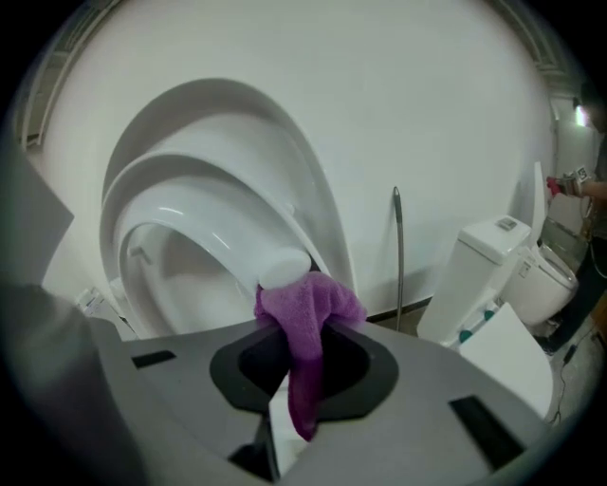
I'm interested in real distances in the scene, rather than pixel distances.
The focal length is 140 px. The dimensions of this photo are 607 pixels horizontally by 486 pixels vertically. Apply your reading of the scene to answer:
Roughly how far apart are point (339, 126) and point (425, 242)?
60.2cm

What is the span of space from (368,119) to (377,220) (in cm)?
34.3

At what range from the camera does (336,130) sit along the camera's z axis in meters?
0.356

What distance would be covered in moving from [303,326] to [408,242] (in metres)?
0.642

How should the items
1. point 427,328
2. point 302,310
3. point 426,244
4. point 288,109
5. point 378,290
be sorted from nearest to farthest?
point 302,310
point 288,109
point 427,328
point 426,244
point 378,290

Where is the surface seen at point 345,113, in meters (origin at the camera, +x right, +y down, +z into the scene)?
(0.119, -0.385, 0.332)

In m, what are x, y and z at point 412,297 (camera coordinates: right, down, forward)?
(0.644, 0.332, 0.719)

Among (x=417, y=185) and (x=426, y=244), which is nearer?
(x=417, y=185)

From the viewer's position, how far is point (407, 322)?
0.729 meters

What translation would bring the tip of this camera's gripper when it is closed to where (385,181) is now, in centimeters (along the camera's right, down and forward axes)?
(27.9, -26.0, 32.2)

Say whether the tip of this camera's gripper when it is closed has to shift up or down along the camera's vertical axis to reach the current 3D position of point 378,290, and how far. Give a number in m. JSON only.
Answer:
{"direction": "down", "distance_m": 0.192}

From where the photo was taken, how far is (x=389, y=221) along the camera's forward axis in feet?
1.623

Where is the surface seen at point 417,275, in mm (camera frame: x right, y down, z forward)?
(596, 176, 638)

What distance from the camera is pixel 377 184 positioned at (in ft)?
1.420

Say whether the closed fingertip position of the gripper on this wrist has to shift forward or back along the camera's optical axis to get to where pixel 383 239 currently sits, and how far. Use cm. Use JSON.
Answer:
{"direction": "forward", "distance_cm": 42.1}

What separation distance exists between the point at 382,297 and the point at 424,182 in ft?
1.918

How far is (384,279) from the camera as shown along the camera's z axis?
626 mm

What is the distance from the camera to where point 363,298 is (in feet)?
2.214

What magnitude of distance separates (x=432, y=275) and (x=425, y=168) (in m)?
0.598

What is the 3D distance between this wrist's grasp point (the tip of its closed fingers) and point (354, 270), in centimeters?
52.7

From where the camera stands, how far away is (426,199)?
460 millimetres

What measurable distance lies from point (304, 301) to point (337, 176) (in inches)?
16.64

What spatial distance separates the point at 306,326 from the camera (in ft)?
0.262

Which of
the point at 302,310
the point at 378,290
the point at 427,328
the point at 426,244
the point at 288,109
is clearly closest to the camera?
the point at 302,310

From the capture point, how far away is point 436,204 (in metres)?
0.470

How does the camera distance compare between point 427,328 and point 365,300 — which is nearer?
point 427,328

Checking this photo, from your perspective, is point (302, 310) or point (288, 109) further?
point (288, 109)
